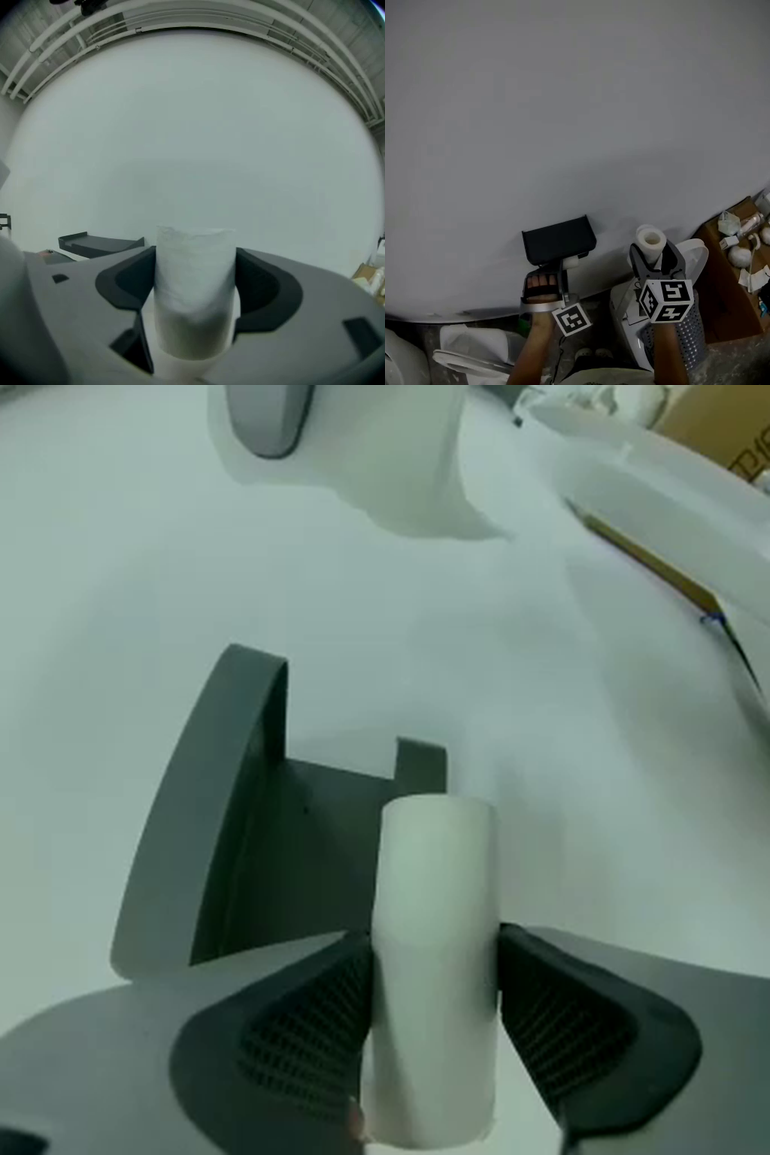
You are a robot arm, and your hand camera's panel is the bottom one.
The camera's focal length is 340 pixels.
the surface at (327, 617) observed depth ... 250 mm
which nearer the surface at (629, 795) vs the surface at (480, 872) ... the surface at (480, 872)
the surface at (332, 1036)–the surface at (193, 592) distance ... 290 mm
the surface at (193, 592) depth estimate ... 230 mm
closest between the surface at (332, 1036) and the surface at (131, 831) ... the surface at (332, 1036)
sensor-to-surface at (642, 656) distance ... 288 mm
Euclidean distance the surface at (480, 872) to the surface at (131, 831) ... 176 mm
